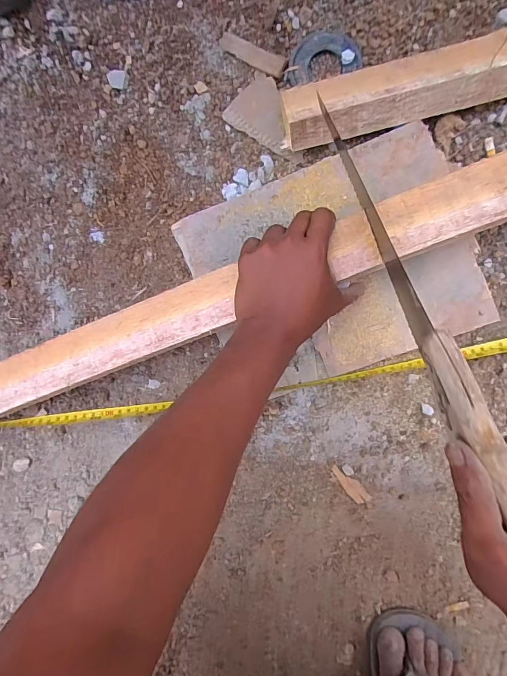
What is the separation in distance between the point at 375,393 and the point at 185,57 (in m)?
0.48

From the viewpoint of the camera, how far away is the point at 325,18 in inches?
18.09

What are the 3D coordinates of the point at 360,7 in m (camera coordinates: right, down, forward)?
(0.127, -0.391, 0.455)

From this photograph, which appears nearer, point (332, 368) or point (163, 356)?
point (332, 368)

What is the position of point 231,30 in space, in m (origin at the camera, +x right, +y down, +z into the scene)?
(-0.027, -0.381, 0.477)

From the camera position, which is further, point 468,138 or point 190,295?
point 468,138

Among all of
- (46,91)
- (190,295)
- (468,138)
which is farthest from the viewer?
(46,91)

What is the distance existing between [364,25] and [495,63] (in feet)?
0.53

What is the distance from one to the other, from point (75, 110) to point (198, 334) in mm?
358

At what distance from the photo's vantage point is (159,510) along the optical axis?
0.675ft

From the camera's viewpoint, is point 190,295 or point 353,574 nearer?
point 190,295

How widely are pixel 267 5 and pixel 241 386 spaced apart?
477 mm

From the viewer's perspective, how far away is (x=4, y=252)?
1.719 ft

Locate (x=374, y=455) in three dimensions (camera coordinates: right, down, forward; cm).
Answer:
(14.6, 14.1, 46.3)

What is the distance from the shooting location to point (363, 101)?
0.41 meters

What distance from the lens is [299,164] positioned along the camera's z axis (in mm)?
472

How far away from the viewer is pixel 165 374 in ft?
1.65

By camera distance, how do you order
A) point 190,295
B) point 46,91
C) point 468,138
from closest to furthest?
1. point 190,295
2. point 468,138
3. point 46,91

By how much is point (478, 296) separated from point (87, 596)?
440mm

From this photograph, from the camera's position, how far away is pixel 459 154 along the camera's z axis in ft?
1.48

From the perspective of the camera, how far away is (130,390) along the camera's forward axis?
1.667ft

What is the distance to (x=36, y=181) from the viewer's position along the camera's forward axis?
0.51 metres

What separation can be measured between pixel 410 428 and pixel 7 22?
73.5 centimetres
